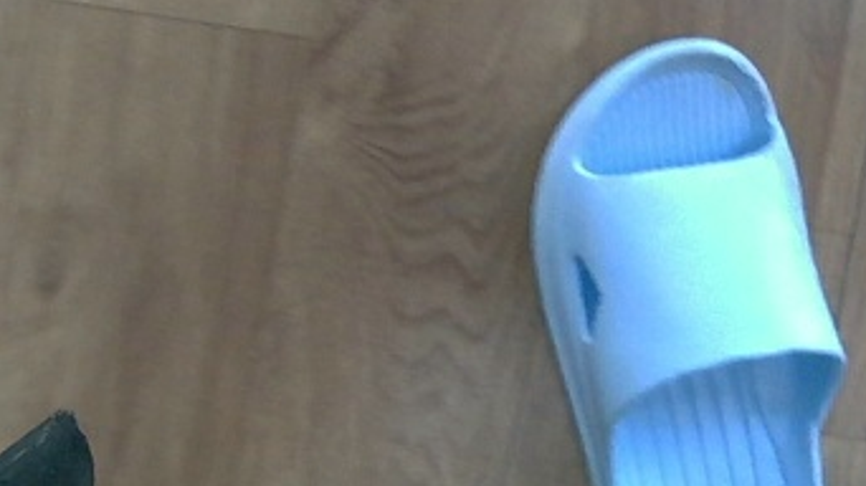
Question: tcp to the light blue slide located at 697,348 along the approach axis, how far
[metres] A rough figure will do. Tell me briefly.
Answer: Roughly 0.20 metres ahead of the tips.

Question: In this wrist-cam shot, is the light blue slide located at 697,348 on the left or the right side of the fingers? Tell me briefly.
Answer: Right, that's it.

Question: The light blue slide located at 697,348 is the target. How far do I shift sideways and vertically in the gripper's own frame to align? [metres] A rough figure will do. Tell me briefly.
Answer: Move 0.09 metres right and 0.13 metres down.

